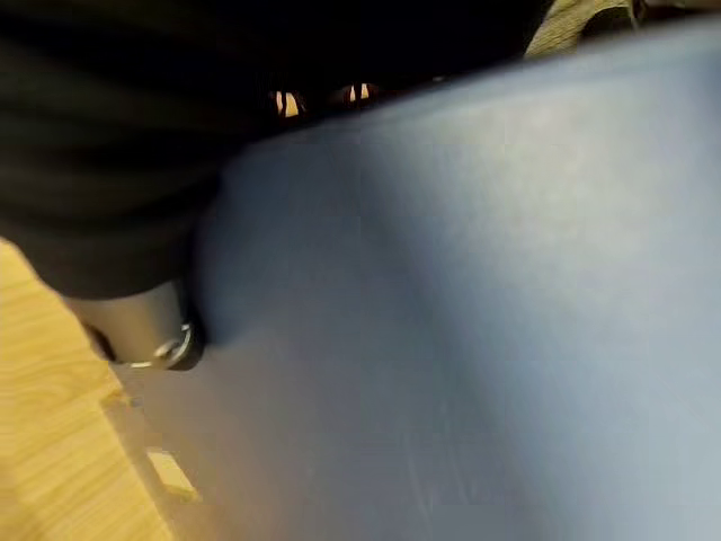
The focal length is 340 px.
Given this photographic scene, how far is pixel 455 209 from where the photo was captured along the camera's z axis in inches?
1.87

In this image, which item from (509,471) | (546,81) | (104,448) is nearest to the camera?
(546,81)

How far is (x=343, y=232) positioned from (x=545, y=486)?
0.059m

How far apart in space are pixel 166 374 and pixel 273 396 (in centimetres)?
6.3

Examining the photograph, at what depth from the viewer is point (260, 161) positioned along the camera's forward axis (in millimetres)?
63

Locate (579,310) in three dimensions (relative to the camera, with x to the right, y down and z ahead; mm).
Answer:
(30, 4, 45)

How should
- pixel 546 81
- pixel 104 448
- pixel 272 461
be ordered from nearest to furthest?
1. pixel 546 81
2. pixel 272 461
3. pixel 104 448

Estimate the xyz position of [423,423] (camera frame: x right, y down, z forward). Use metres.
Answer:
(0.015, 0.028, 0.068)

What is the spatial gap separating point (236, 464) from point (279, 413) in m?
0.057

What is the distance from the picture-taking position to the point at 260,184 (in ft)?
0.212

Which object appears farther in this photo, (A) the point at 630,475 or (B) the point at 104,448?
(B) the point at 104,448

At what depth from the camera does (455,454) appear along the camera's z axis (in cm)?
6.8

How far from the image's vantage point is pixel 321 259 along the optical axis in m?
0.064

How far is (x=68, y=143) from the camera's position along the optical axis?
45 millimetres

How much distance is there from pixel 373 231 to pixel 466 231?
0.047ft

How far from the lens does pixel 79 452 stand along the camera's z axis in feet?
1.290

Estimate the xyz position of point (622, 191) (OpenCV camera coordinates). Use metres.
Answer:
(0.030, -0.010, 0.038)

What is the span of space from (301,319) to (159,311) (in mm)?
43

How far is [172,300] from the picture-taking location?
92 millimetres

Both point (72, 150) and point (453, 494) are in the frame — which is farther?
point (453, 494)

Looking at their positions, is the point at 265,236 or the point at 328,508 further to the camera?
the point at 328,508

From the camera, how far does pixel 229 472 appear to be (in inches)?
5.64
